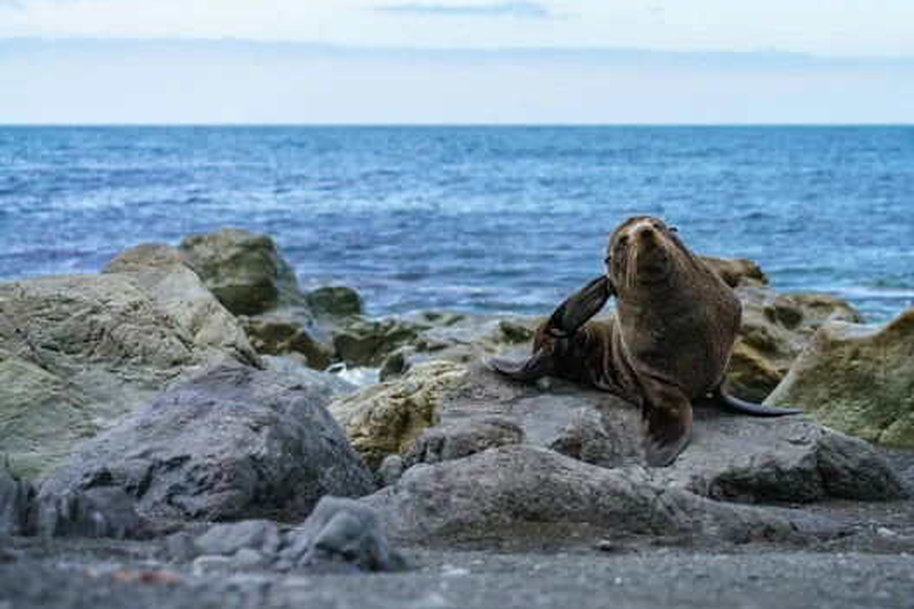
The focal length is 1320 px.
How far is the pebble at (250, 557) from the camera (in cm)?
502.7
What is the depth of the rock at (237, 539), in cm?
526.2
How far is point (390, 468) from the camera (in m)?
8.875
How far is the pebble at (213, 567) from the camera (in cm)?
499.6
